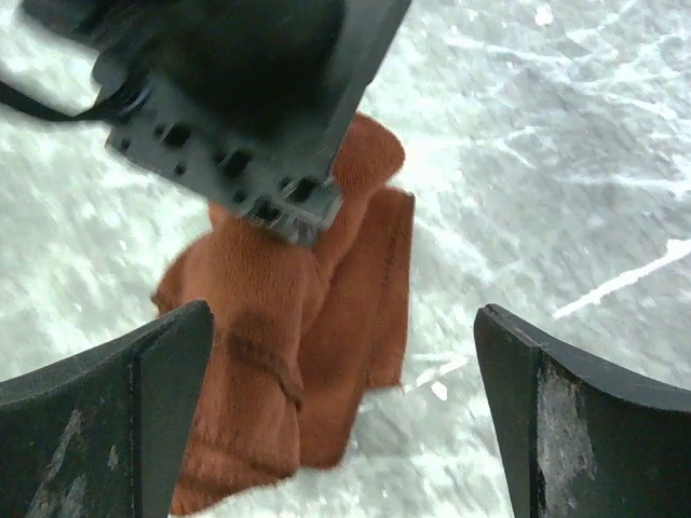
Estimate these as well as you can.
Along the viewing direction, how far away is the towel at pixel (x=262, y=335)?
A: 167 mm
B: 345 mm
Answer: A
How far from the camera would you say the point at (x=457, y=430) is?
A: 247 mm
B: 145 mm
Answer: A
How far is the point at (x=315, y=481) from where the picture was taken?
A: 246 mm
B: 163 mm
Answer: A
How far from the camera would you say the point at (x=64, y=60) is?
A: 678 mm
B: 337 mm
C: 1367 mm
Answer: B
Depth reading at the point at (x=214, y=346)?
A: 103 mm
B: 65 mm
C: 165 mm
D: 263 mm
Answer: C
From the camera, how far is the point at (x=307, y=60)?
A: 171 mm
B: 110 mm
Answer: B
